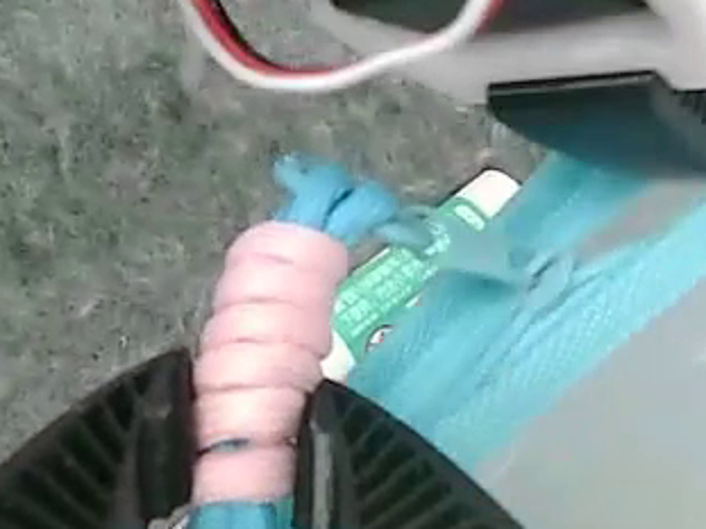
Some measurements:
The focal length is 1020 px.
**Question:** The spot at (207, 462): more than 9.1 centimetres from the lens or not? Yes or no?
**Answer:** Yes.

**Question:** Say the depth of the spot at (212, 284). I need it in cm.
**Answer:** 23.8

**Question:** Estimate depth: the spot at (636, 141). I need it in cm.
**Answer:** 12.9

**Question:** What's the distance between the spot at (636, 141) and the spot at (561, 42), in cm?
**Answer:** 1.9

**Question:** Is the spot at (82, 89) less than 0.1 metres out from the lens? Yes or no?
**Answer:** No.

